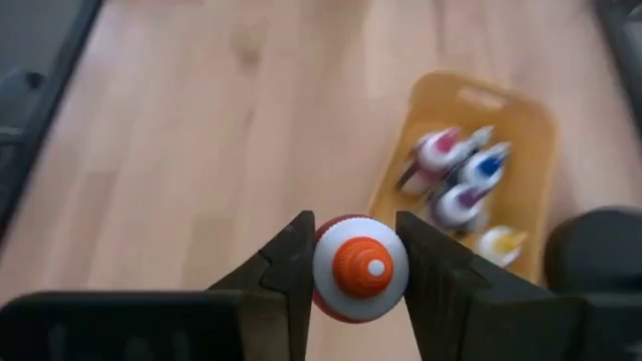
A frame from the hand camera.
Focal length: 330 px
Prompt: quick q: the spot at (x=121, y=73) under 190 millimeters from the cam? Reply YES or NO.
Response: NO.

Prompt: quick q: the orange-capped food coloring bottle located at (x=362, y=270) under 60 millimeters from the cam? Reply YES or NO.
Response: NO.

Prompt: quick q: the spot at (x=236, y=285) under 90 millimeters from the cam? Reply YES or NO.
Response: YES.

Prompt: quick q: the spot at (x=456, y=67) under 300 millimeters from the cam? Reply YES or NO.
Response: NO.

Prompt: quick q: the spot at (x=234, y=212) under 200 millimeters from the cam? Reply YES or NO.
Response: NO.

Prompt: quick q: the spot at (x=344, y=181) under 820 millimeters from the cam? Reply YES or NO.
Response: YES.

